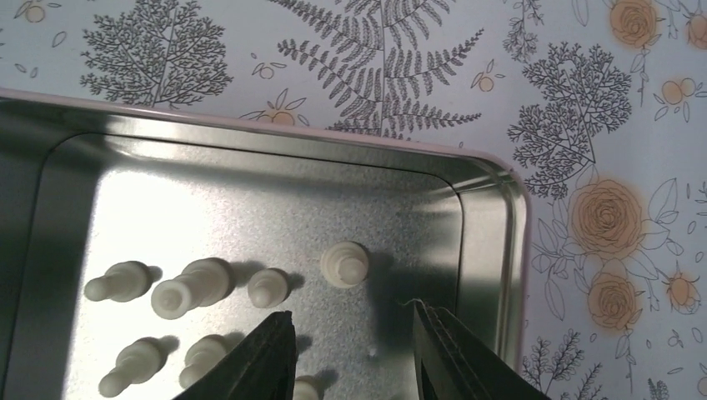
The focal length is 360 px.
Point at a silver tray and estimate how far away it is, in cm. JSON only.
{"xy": [157, 187], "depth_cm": 15.1}
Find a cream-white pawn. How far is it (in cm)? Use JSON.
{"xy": [123, 283], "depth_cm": 13.6}
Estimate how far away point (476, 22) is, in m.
0.18
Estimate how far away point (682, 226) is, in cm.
18.2
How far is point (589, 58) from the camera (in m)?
0.18
